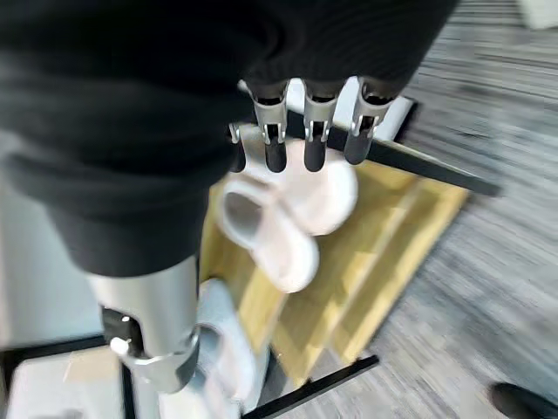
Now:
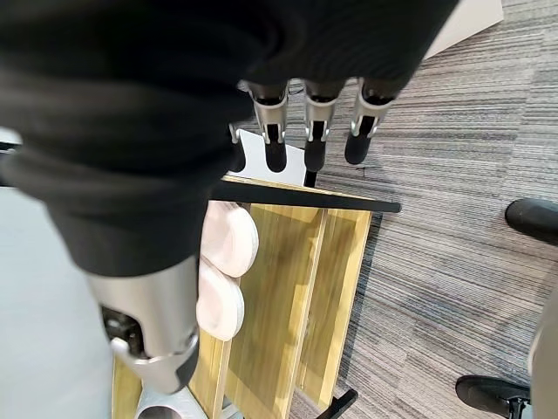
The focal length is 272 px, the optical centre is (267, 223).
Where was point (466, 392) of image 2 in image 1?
[500, 397]
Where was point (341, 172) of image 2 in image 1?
[443, 135]
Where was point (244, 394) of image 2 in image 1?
[279, 330]
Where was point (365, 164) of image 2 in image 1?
[475, 131]
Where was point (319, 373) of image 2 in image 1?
[349, 331]
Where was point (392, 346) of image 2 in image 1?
[434, 332]
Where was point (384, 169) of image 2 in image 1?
[496, 142]
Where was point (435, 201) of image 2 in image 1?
[552, 197]
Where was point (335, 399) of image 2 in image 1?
[358, 359]
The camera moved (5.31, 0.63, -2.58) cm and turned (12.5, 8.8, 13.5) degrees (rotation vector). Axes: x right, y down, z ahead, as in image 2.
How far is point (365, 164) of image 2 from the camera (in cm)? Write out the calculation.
Match in image 1: (475, 131)
Lens distortion: small
Corrected for the turn = (475, 131) rotated by (-12.5, -8.8, -13.5) degrees = (390, 164)
Parallax in x = 390 - 365 = 25 px
Pixels from centre = 390 - 267 = 123 px
Depth = (focal length * move right - pixels from centre * move ahead) / parallax = (272 * 5.31 - 123 * (-2.58)) / 25 = (1444.32 - (-317.34)) / 25 = 1761.66 / 25 = 70.5 cm
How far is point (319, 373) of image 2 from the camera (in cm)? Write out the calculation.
Match in image 1: (349, 331)
Lens distortion: small
Corrected for the turn = (349, 331) rotated by (-12.5, -8.8, -13.5) degrees = (343, 380)
Parallax in x = 343 - 319 = 24 px
Pixels from centre = 343 - 267 = 76 px
Depth = (focal length * move right - pixels from centre * move ahead) / parallax = (272 * 5.31 - 76 * (-2.58)) / 24 = (1444.32 - (-196.08)) / 24 = 1640.4 / 24 = 68.4 cm
